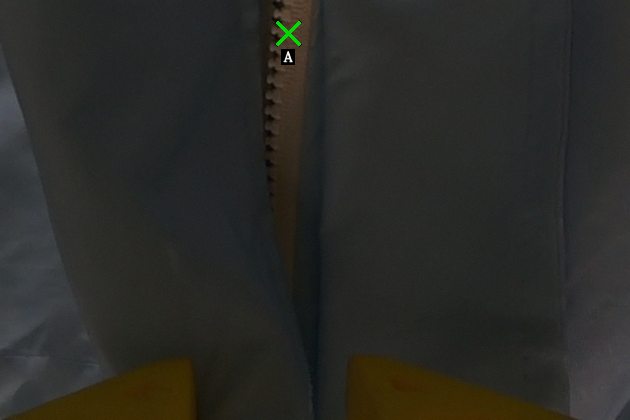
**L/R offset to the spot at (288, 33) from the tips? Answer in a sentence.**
I need to move sideways to line up with the spot at (288, 33), and the move is 0.4 cm right.

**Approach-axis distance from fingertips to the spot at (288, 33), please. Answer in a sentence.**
Only counting the approach direction, the spot at (288, 33) is forward of the fingertip plane by 4.9 cm.

